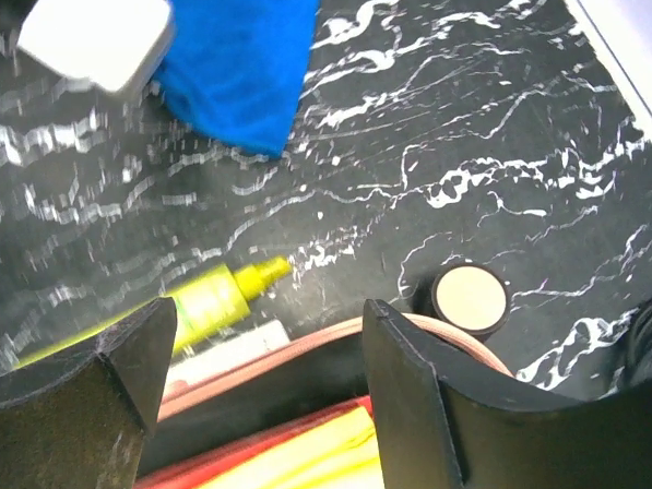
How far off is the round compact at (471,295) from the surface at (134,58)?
About 25.6 cm
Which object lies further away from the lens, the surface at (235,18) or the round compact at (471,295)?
The surface at (235,18)
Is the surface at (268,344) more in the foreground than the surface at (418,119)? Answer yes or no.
Yes
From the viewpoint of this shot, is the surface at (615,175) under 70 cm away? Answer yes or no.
Yes
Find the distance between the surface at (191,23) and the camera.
About 39.5 cm
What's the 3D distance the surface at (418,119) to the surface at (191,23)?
About 20.9 cm
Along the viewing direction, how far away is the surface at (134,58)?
About 19.0 cm
